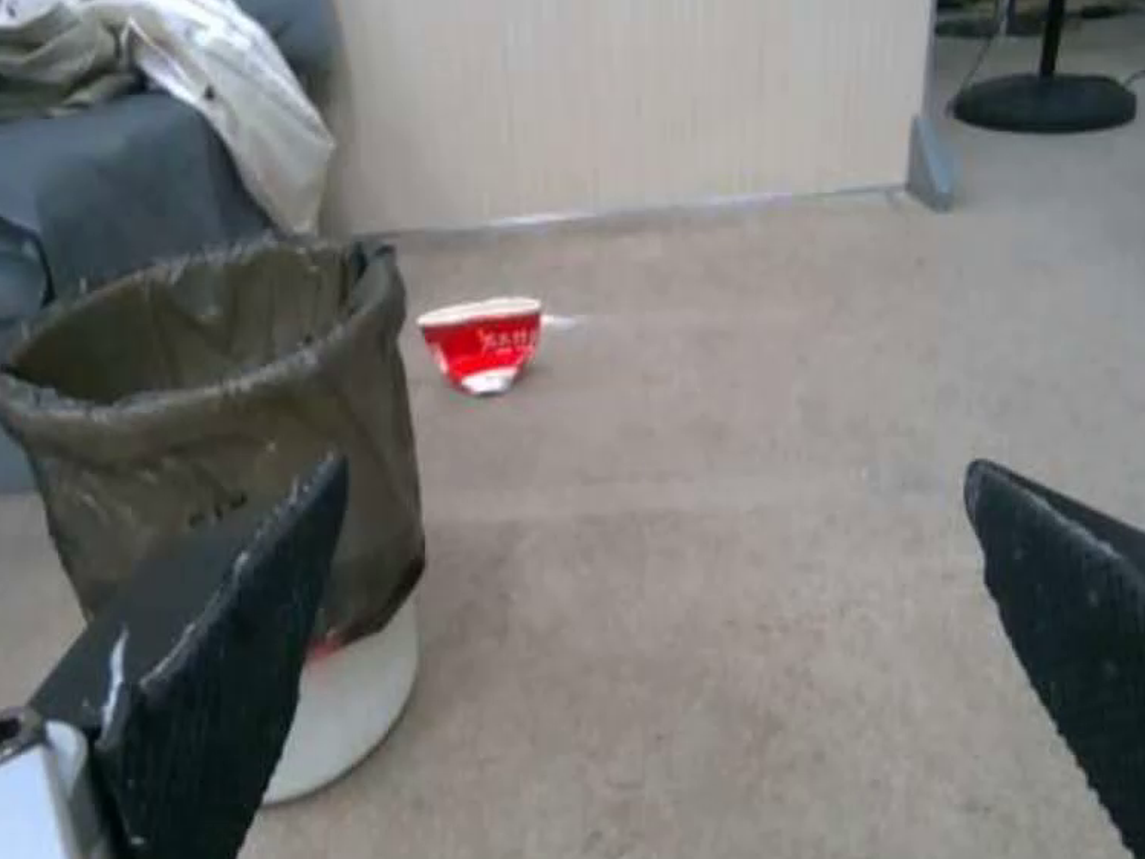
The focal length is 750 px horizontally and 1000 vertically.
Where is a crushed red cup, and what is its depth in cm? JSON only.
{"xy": [482, 341], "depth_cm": 95.1}
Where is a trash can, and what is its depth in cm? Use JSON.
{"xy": [167, 399], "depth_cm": 37.7}
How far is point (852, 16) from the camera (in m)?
1.35
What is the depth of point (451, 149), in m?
1.45
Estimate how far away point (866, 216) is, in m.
1.34
